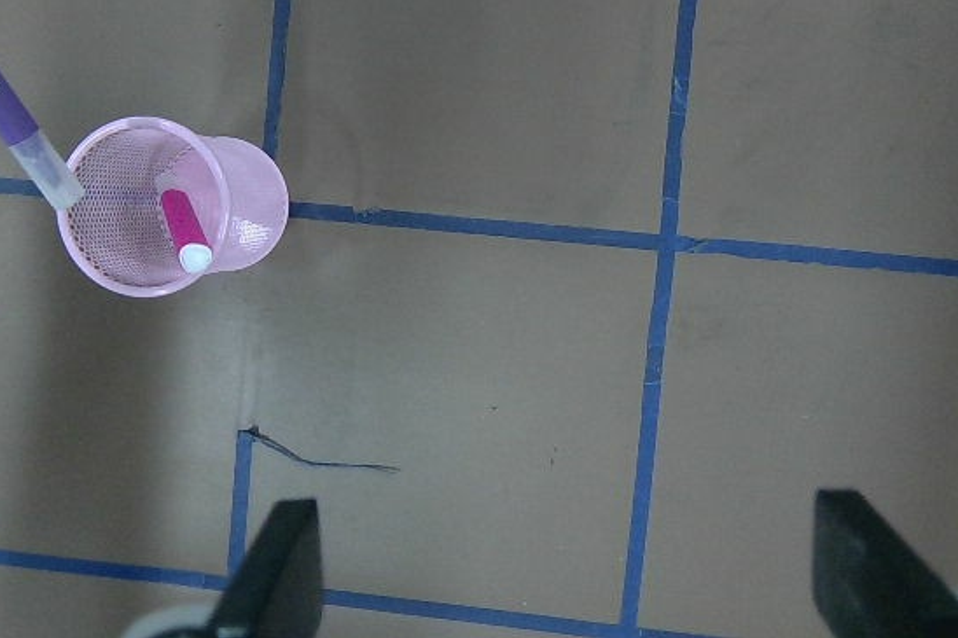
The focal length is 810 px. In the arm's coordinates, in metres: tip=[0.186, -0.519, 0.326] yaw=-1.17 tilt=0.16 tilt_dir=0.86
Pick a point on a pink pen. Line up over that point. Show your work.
Pink pen: at (189, 238)
Going straight down, the gripper lands at: (563, 332)
Offset right in the image: about -0.180 m
Offset up in the image: about 0.059 m
Image right, in the arm's axes = (cos(yaw), sin(yaw)) = (cos(-1.17), sin(-1.17)) = (0.390, -0.921)
Image up, in the arm's axes = (-sin(yaw), cos(yaw)) = (0.921, 0.390)
Move = offset right * image right + offset up * image up = -0.180 * (0.390, -0.921) + 0.059 * (0.921, 0.390) = (-0.016, 0.189) m
New position = tip + move = (0.186, -0.519) + (-0.016, 0.189) = (0.170, -0.330) m
Distance to move = sqrt((-0.016)^2 + 0.189^2) = 0.190 m
Lined up to begin with (within 0.02 m)? 0.190 >= 0.02, so no
